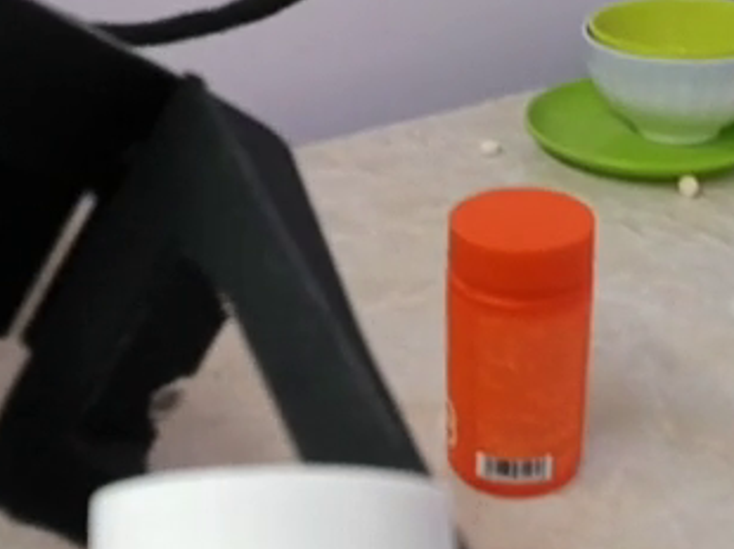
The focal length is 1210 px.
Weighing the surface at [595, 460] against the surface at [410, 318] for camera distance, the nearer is the surface at [595, 460].
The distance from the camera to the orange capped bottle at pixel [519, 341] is 41.6cm.
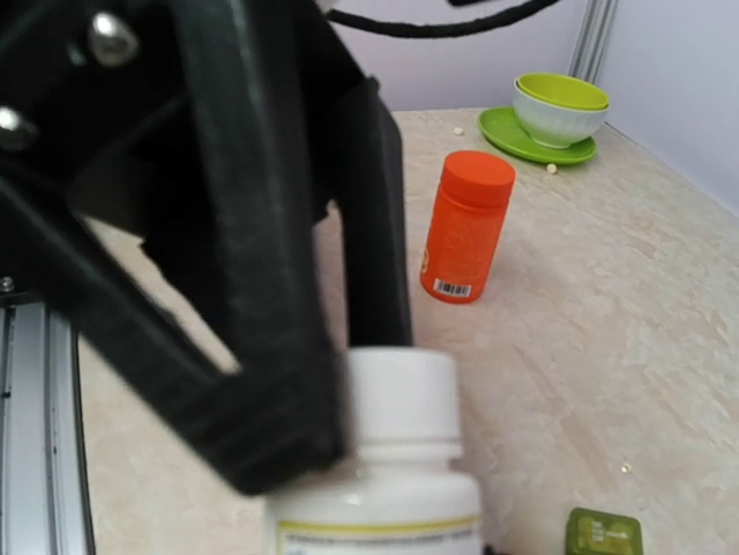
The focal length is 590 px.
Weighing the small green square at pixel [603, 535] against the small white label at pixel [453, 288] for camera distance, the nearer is the small green square.
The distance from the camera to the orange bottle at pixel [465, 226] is 40.6cm.
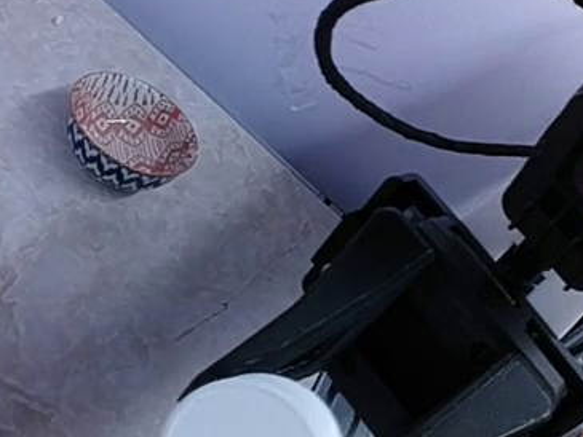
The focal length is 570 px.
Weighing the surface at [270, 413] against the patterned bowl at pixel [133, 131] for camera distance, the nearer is the surface at [270, 413].
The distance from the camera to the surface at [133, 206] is 45.6cm.
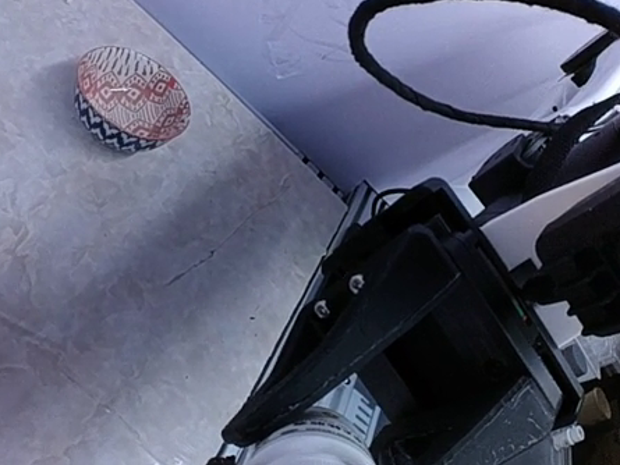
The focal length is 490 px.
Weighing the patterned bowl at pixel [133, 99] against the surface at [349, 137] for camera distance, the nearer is the patterned bowl at pixel [133, 99].
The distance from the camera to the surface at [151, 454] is 30.1cm.
